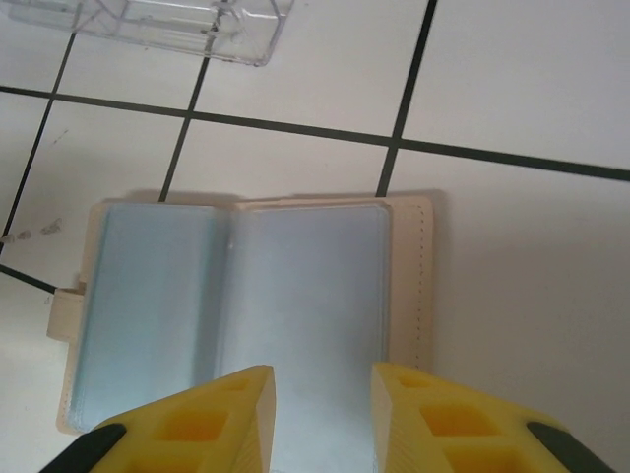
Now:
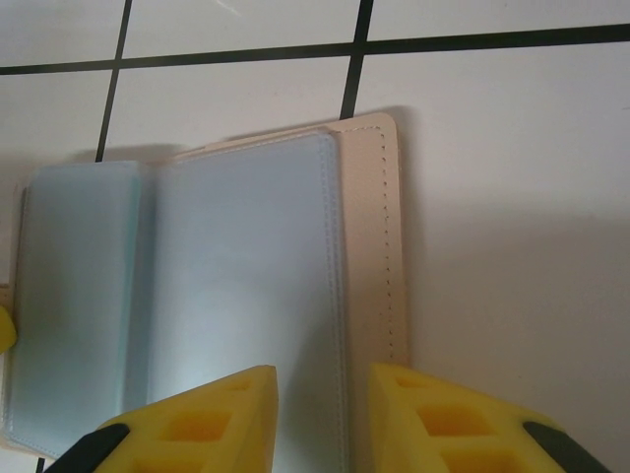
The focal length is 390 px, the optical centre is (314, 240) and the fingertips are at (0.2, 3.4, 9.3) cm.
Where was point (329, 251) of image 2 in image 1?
[378, 295]
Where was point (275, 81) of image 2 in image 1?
[326, 154]
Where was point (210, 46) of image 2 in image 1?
[272, 116]
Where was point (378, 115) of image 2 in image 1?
[420, 198]
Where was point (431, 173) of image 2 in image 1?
[457, 244]
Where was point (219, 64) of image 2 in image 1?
[279, 132]
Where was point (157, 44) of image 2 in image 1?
[224, 105]
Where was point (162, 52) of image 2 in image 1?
[230, 113]
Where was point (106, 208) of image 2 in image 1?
[184, 240]
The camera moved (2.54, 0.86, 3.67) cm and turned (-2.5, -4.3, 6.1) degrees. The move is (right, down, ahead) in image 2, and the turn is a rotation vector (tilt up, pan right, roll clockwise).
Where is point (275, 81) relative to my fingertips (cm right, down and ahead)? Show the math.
In image 1: (326, 154)
Lens distortion: small
Corrected for the turn = (326, 154) rotated by (2.5, 4.3, -6.1) degrees = (345, 133)
Shift in x = 345 − 275 = 70 px
Pixels from centre = 345 − 314 = 31 px
Depth = (focal length × move right − pixels from centre × move ahead) / shift = (390 × 2.54 − 31 × 3.67) / 70 = (990.6 − 113.77) / 70 = 876.83 / 70 = 12.5 cm
Right of the camera = (x − centre x) × depth / focal length = (275 − 314) × 12.5 / 390 = -1.2 cm
Down from the camera = (y − centre y) × depth / focal length = (81 − 240) × 12.5 / 390 = -5.1 cm
From the fingertips = (right, down, depth) − fingertips = (-1.2, -5.1, 12.5) − (0.2, 3.4, 9.3) = (-1.4, -8.5, 3.2) cm
Between the fingers? no
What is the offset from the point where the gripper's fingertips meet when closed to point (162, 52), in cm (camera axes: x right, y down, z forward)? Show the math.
In image 1: (230, 113)
Lens distortion: small
Corrected for the turn = (230, 113) rotated by (2.5, 4.3, -6.1) degrees = (245, 104)
Shift in x = 245 − 162 = 83 px
Pixels from centre = 245 − 314 = -69 px
Depth = (focal length × move right − pixels from centre × move ahead) / shift = (390 × 2.54 − (-69) × 3.67) / 83 = (990.6 − (-253.23)) / 83 = 1243.83 / 83 = 15.0 cm
Right of the camera ≈ -5.9 cm
Down from the camera ≈ -7.3 cm
From the fingertips = (right, down, depth) − fingertips = (-5.9, -7.3, 15.0) − (0.2, 3.4, 9.3) = (-6.1, -10.7, 5.7) cm
Between the fingers? no
